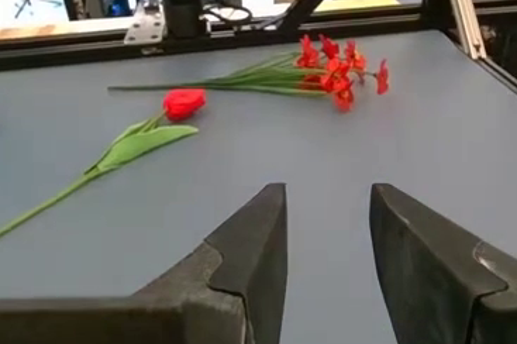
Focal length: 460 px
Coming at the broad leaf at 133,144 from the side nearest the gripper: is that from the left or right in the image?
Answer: right
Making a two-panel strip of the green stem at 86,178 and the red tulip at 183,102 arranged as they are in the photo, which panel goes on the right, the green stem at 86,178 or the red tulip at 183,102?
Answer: the red tulip
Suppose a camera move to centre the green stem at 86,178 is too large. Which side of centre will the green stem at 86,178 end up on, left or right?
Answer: right
